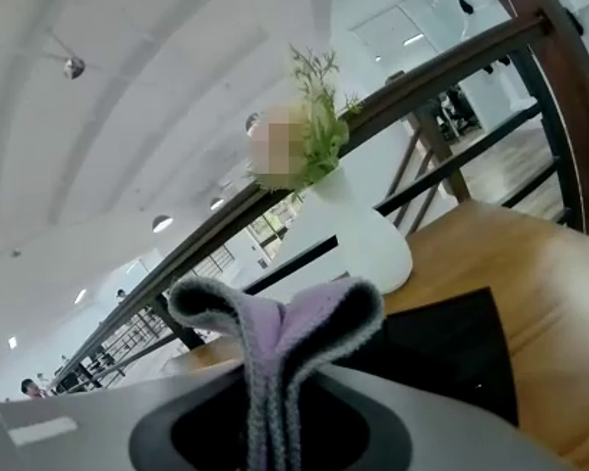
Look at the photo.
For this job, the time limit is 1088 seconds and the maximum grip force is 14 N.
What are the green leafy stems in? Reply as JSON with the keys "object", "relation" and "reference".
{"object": "green leafy stems", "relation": "in", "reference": "white vase"}
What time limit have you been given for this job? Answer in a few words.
1088 seconds
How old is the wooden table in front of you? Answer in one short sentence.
I can't tell the table's age from the photo.
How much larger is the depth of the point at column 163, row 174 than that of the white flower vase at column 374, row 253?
That's about 482 cm.
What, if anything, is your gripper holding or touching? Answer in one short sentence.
The gripper is holding a folded purple and grey cloth.
